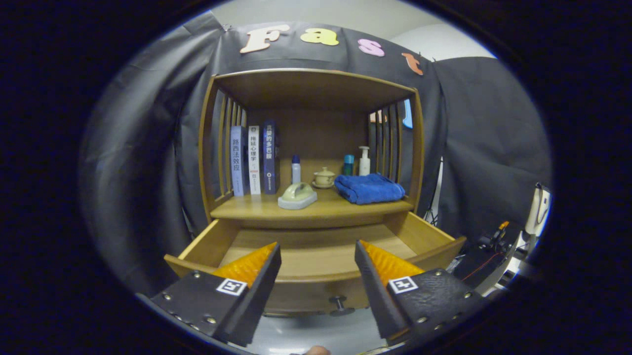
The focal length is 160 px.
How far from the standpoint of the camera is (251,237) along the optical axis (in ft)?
1.38

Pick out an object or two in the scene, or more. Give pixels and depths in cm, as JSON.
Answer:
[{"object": "wooden cabinet", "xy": [417, 148], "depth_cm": 37.0}, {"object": "open drawer", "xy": [316, 256], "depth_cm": 36.1}, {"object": "saucer", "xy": [324, 187], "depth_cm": 58.6}]

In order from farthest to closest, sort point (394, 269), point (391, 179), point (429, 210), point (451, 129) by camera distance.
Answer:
point (429, 210) > point (451, 129) > point (391, 179) > point (394, 269)

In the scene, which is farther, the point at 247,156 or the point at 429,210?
the point at 429,210

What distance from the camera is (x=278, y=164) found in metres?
0.58

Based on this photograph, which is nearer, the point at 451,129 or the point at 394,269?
the point at 394,269

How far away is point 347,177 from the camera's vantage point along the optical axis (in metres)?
0.52

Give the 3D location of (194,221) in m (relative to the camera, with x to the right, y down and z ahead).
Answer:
(-0.638, 0.215, 0.615)

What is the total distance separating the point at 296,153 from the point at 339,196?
0.965ft

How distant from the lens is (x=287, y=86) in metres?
0.38

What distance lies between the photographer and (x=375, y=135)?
65.8 centimetres

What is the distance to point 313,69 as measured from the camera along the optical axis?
0.984 feet

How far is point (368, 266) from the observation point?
9.9 cm

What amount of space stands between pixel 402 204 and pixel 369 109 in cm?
44.6

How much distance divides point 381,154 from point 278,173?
1.334 ft

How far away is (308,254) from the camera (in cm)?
36.8

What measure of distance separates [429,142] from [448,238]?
2.652 feet

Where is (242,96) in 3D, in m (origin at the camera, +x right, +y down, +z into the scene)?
(-0.249, -0.322, 0.399)
